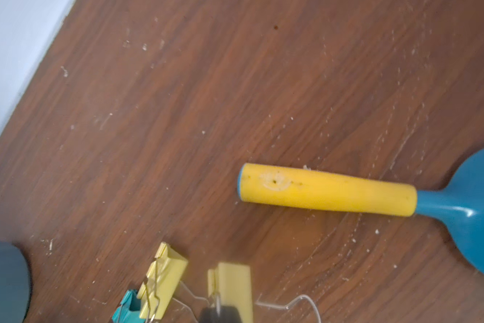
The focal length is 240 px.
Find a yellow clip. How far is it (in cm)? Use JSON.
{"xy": [169, 264], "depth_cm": 18.9}
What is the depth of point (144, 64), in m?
0.26
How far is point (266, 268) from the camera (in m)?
0.17
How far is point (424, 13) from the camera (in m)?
0.16
